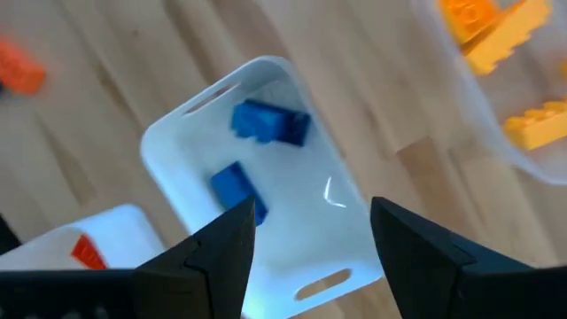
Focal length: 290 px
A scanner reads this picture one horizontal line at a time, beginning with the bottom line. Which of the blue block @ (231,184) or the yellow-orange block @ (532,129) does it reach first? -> the blue block
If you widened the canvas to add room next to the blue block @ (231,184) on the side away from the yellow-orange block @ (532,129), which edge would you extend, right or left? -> left
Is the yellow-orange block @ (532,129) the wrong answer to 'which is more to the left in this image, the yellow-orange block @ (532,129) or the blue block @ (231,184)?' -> yes
